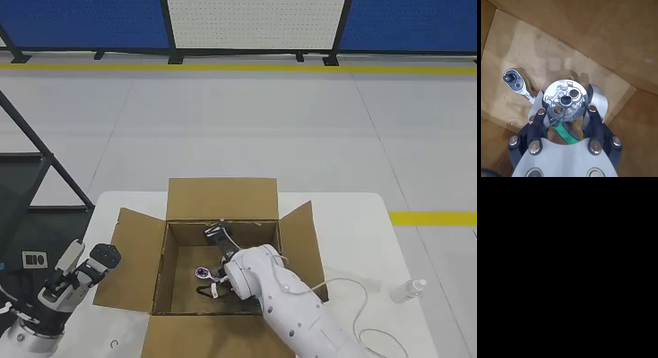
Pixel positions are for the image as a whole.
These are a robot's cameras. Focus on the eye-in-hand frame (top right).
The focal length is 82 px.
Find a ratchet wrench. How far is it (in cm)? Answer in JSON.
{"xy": [513, 81], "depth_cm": 13.1}
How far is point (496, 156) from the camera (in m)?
0.137
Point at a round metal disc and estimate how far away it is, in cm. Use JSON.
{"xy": [572, 87], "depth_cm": 9.9}
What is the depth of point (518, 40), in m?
0.131
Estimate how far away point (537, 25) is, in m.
0.117
